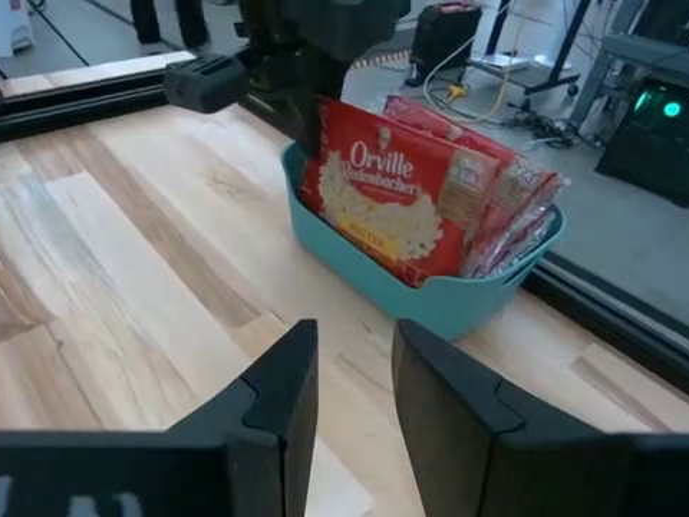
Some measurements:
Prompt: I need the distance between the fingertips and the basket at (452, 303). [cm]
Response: Around 21.3 centimeters to the basket at (452, 303).

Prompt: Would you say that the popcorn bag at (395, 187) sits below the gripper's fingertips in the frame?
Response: No.

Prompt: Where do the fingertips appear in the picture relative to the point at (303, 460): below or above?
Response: The fingertips appear above the point at (303, 460) in the picture.

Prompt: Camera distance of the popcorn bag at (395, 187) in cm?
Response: It's 31.6 centimeters away.

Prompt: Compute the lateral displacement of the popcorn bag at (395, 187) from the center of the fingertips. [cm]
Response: Just about 4.4 centimeters right.

